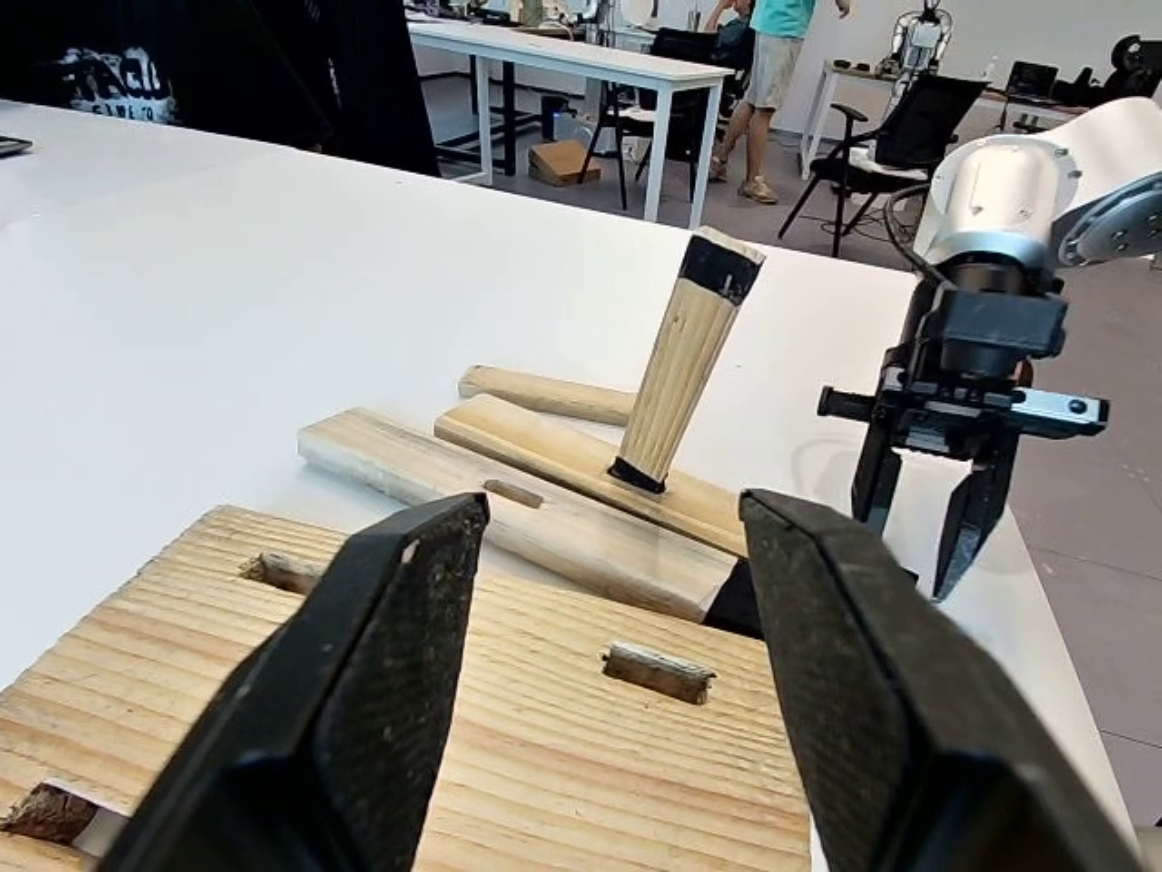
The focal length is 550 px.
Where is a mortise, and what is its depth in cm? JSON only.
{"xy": [676, 676], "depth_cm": 19.8}
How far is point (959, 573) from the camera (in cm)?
23.7
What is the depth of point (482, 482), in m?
0.264
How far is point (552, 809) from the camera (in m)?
0.156
